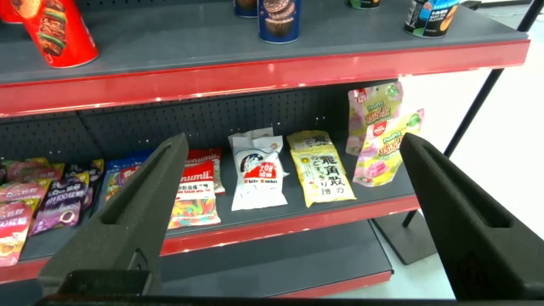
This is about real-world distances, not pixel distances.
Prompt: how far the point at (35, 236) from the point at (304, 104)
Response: About 789 mm apart.

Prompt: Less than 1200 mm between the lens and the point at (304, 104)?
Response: Yes

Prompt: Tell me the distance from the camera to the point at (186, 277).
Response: That's 1074 mm.

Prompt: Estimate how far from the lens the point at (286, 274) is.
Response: 1110 mm, roughly.

